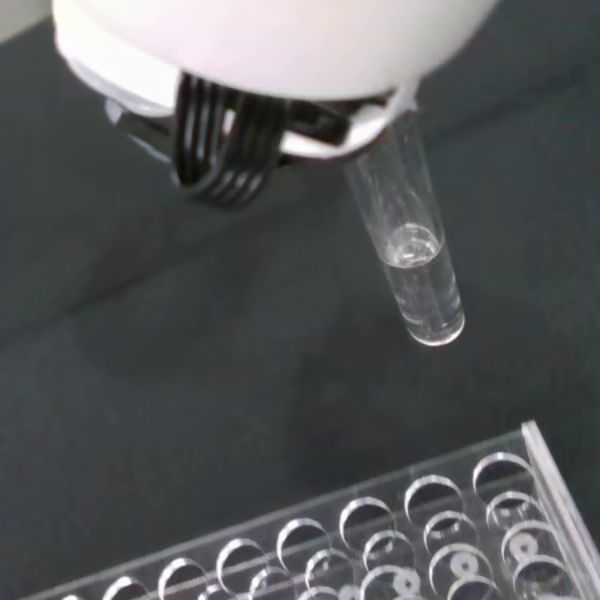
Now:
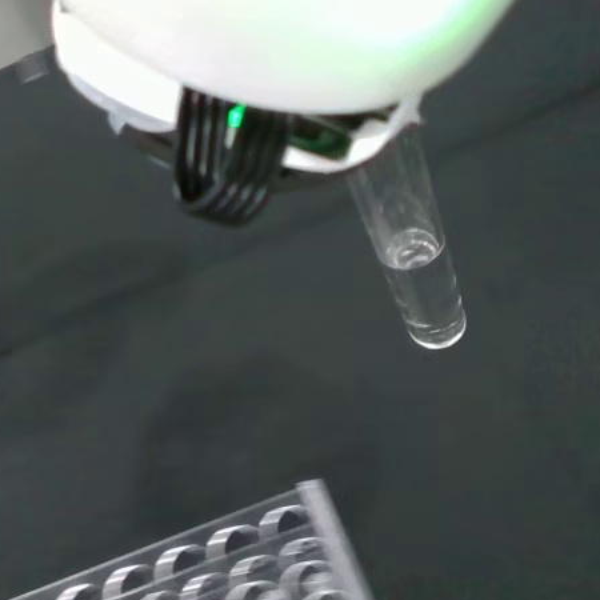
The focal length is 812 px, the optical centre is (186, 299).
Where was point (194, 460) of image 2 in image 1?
[364, 399]
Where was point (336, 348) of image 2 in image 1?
[536, 269]
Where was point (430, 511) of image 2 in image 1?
out of view
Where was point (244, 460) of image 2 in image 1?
[426, 399]
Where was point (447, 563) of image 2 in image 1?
out of view
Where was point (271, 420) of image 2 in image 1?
[457, 354]
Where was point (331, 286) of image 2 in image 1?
[525, 196]
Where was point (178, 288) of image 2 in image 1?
[334, 206]
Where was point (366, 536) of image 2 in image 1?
[586, 490]
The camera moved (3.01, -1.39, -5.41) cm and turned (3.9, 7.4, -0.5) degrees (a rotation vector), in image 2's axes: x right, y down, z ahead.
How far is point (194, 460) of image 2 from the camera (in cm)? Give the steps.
Same point in image 1: (364, 399)
Lens distortion: small
Without the rotation = (364, 399) rotated by (-3.9, -7.4, 0.5) degrees = (257, 454)
Shift in x = 257 - 194 = 63 px
Pixels from centre = 257 - 186 = 71 px
Depth = (focal length * move right - pixels from centre * move ahead) / shift = (812 * 3.01 - 71 * (-5.41)) / 63 = (2444.12 - (-384.11)) / 63 = 2828.23 / 63 = 44.9 cm
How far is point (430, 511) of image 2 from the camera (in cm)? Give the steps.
Same point in image 1: out of view, so can't triangulate
Depth by eye ~ 39.8 cm
